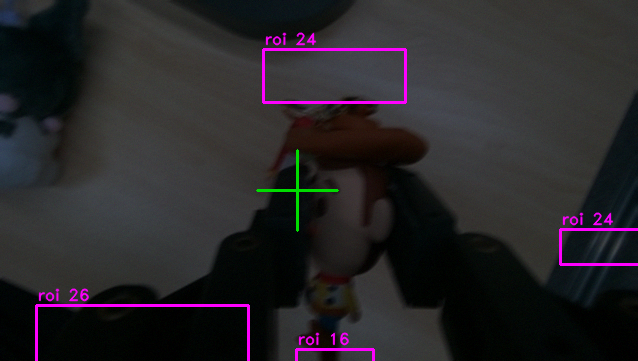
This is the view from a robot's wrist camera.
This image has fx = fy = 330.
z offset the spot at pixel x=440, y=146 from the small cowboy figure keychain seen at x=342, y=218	15.8 centimeters.
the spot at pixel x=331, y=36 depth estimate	24.2 centimeters.
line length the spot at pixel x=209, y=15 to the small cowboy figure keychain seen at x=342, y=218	20.1 centimeters.
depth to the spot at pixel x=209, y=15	22.5 centimeters.
